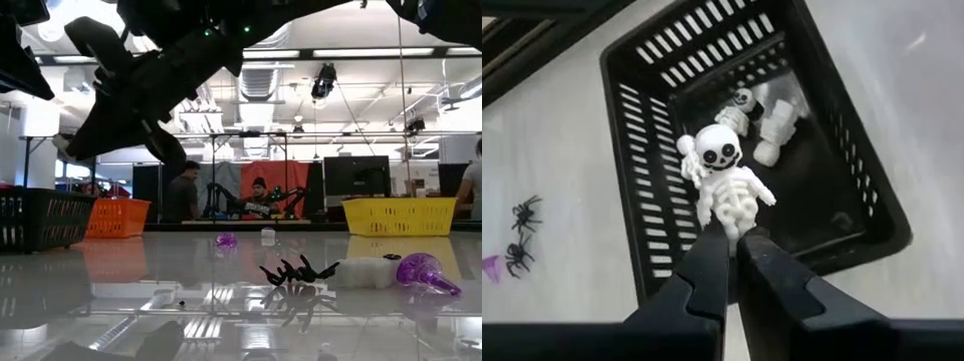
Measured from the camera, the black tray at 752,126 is 21.7 centimeters away.
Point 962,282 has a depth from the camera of 16.0 centimeters.
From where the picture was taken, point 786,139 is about 20.1 centimeters away.
